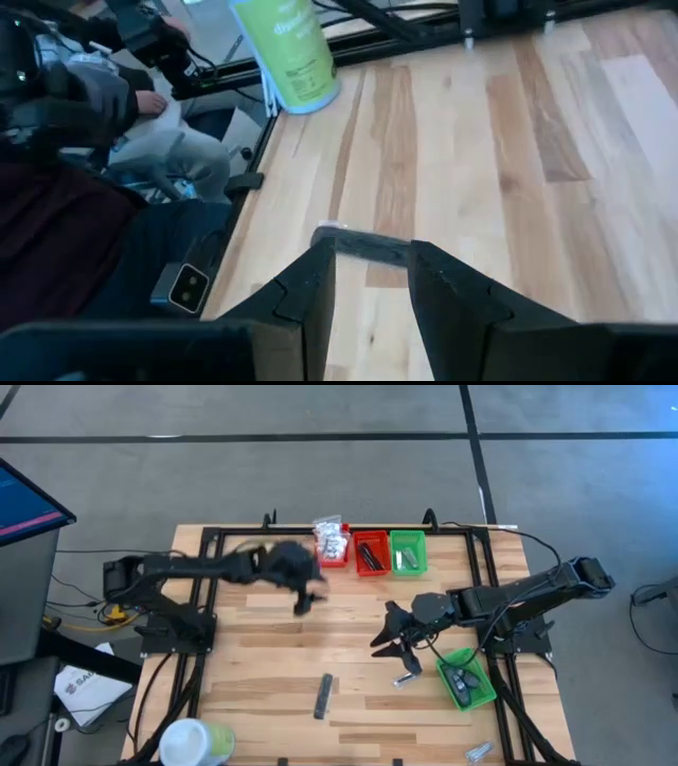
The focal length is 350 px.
> After a 36 centimetres push forward along its pointing axis, is the end effector still shy of the dark flat packet near x=360, y=245? (yes/no)
No.
